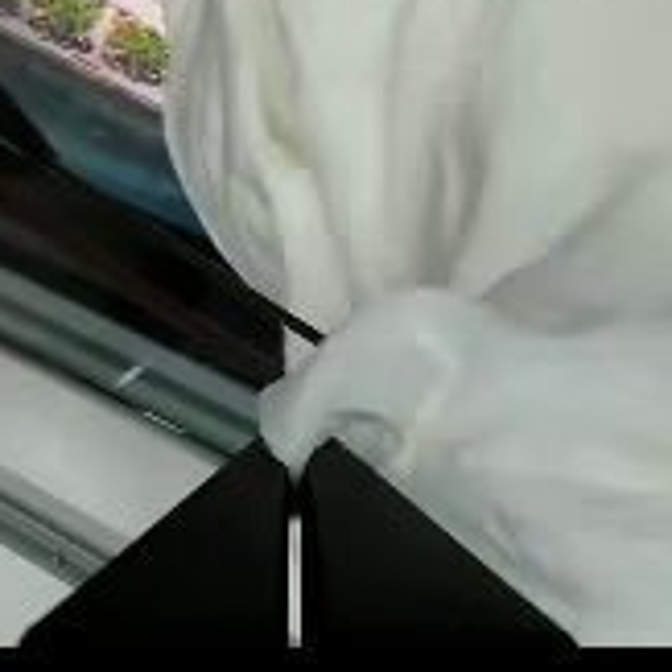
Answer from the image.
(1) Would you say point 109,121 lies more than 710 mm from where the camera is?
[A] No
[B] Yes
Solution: A
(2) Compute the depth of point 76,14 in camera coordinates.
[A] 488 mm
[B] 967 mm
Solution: A
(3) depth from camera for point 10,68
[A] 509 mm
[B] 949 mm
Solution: A
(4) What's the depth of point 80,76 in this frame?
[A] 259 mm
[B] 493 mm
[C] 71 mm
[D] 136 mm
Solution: B
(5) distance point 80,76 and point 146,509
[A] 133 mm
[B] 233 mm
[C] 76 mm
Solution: B
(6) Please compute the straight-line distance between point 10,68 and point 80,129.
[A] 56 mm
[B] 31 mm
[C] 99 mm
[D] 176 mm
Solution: A
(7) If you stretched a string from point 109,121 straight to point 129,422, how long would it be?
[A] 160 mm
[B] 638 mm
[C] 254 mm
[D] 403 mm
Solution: A
